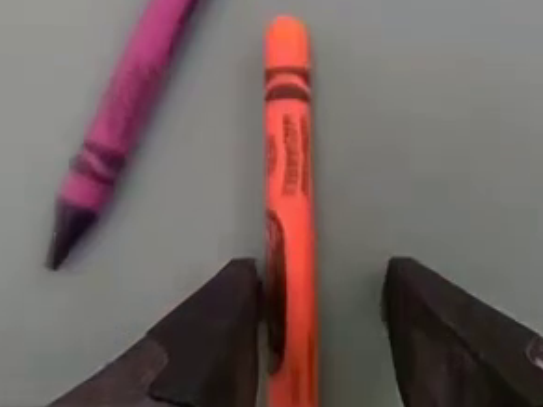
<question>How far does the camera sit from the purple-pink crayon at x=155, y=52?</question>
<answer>~0.123 metres</answer>
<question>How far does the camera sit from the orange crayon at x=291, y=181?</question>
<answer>~0.114 metres</answer>
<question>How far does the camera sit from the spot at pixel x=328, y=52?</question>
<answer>~0.132 metres</answer>
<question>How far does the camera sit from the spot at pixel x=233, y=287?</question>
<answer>~0.093 metres</answer>
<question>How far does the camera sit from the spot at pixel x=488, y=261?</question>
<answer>~0.122 metres</answer>
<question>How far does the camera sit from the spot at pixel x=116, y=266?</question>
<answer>~0.125 metres</answer>
